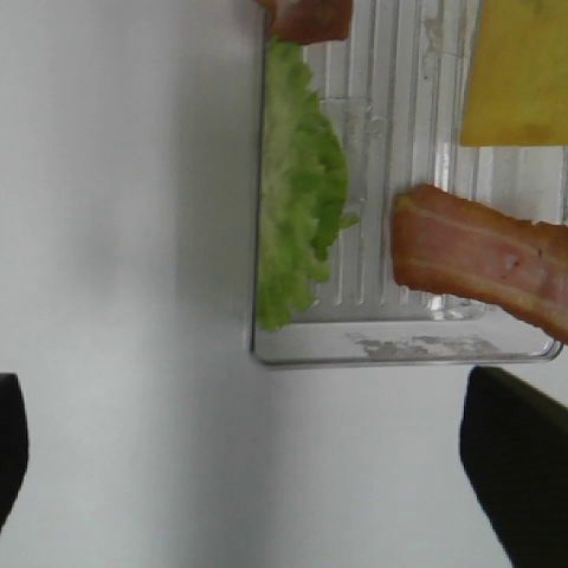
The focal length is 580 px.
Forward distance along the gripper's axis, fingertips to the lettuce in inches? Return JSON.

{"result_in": 3.8}

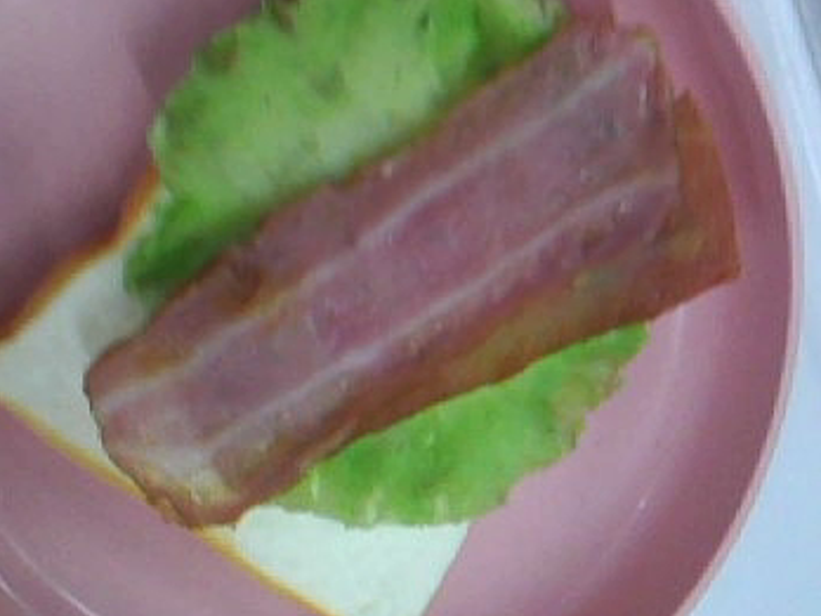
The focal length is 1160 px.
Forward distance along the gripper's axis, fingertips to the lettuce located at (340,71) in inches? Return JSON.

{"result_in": 4.9}

